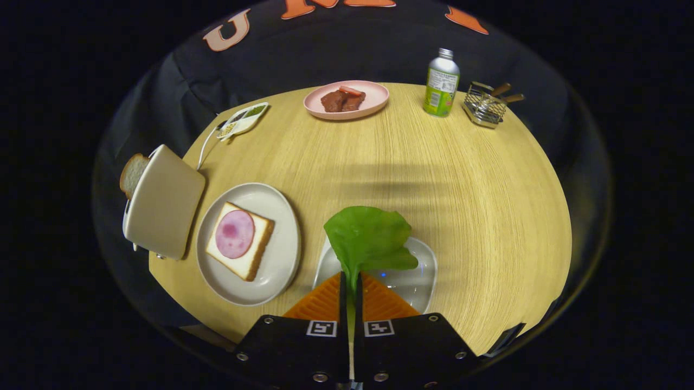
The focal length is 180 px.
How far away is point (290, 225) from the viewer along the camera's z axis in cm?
22.6

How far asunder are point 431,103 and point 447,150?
0.128 m

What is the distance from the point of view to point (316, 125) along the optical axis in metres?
0.335

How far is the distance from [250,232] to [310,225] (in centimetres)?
8.6

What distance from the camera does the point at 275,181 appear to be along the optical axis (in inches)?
11.14

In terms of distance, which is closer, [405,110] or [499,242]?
[499,242]

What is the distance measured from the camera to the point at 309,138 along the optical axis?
320 millimetres

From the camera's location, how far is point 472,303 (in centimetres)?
15.1

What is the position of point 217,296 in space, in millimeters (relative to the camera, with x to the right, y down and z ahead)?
(-233, 187, 197)

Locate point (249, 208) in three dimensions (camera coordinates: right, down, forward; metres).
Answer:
(-0.163, 0.011, 0.251)

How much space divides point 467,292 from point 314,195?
266mm

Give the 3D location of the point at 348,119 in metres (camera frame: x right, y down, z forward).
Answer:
(-0.005, -0.191, 0.326)

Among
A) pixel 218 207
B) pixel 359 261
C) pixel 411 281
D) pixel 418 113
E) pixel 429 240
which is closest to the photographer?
pixel 359 261

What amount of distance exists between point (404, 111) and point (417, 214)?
25.5 centimetres

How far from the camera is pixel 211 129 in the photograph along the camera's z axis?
47.1 centimetres

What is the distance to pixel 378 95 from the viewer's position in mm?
347

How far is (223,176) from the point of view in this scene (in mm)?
313

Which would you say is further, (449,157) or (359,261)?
(449,157)

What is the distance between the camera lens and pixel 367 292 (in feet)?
0.348

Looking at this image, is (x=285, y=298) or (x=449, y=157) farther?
(x=449, y=157)

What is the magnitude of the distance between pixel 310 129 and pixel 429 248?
1.076 feet

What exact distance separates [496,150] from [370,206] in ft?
0.898

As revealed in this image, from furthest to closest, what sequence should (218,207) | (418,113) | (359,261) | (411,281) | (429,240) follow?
(418,113), (218,207), (429,240), (411,281), (359,261)
